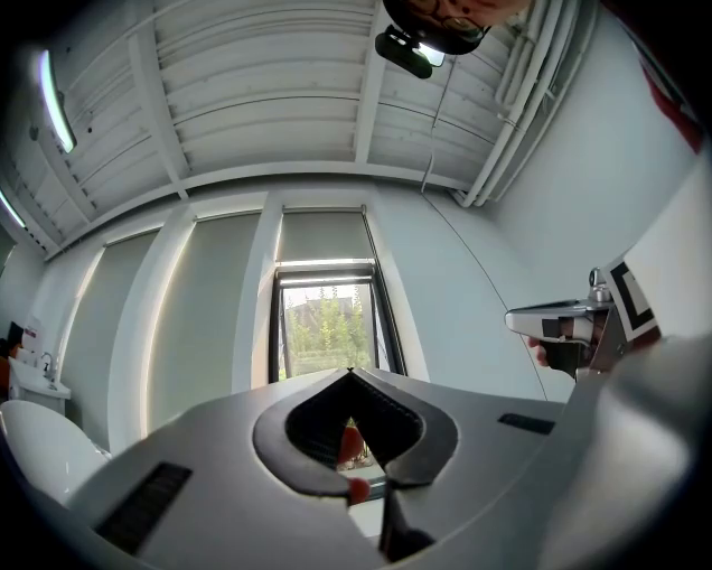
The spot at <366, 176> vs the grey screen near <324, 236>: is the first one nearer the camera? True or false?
false
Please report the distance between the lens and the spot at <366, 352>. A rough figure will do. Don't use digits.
one hundred twenty-six centimetres
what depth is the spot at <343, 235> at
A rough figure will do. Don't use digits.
one hundred thirty-four centimetres
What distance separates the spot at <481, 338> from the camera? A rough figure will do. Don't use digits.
eighty-one centimetres
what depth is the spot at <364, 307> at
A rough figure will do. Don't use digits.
one hundred thirty centimetres
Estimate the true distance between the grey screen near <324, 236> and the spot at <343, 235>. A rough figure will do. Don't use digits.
fifteen centimetres
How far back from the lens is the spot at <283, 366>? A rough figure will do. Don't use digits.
one hundred nine centimetres
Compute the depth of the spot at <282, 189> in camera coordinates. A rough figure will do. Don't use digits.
one hundred twenty-five centimetres
